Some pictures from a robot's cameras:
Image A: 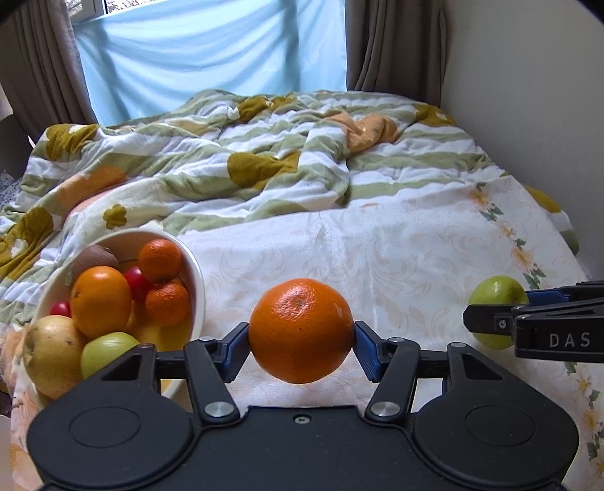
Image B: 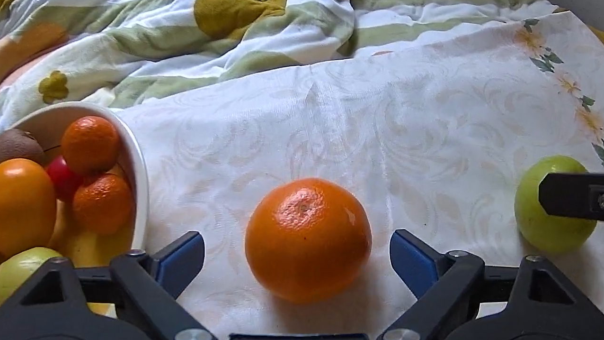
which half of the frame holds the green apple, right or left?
right
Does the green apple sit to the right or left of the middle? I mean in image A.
left
